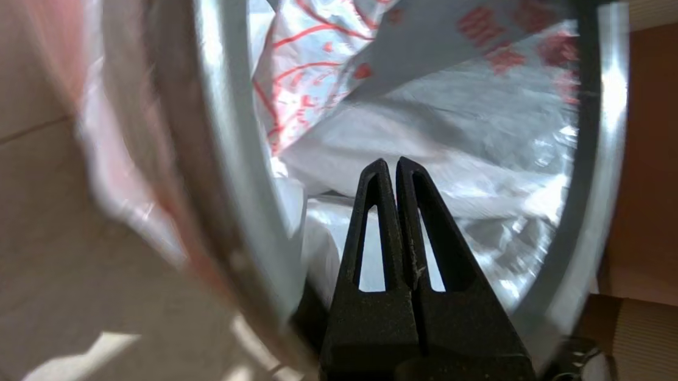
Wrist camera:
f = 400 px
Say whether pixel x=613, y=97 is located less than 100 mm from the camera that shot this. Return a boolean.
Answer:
false
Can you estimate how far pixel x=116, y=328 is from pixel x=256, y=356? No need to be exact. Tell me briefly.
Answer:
Roughly 135 mm.
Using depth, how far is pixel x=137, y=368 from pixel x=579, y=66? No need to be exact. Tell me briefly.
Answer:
About 386 mm.
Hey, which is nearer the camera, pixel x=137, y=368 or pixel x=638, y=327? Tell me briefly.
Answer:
pixel x=137, y=368
